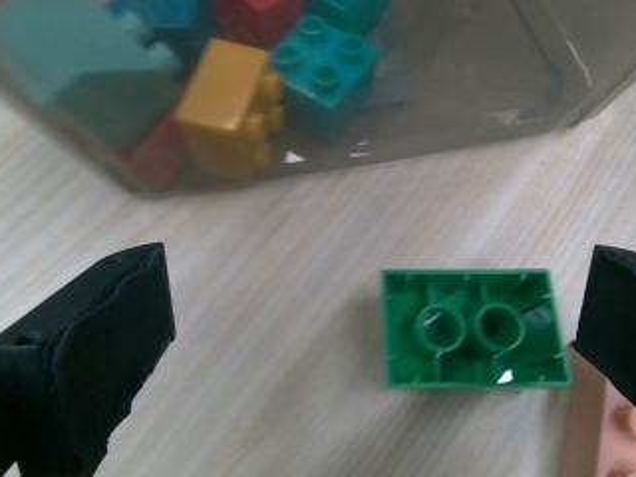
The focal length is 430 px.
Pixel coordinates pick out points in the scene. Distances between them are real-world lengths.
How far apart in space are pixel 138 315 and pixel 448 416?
9.5 cm

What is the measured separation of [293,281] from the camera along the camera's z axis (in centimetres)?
14.5

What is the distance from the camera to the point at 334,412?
12.9 centimetres

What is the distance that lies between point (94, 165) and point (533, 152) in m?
0.154

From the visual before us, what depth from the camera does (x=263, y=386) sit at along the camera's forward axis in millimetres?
133

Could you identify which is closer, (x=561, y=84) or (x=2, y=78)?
(x=2, y=78)

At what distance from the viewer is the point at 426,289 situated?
0.123m

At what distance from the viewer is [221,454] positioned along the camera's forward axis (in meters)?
0.126

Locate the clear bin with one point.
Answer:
[472, 82]

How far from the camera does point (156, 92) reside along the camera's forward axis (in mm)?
105

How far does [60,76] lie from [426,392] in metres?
0.126

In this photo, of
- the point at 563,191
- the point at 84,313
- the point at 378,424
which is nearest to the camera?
the point at 84,313

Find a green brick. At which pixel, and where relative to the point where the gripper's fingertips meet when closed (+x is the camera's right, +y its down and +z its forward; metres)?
[472,328], offset (0.028, 0.017, 0.002)

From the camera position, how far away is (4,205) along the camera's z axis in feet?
0.526

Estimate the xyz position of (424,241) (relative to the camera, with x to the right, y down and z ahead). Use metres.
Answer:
(0.037, 0.001, 0.149)

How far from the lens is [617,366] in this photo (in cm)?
8.1

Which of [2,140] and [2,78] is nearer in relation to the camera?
[2,78]

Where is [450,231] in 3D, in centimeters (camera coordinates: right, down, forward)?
(4.7, -0.2, 15.0)

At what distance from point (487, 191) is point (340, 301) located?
0.068 metres
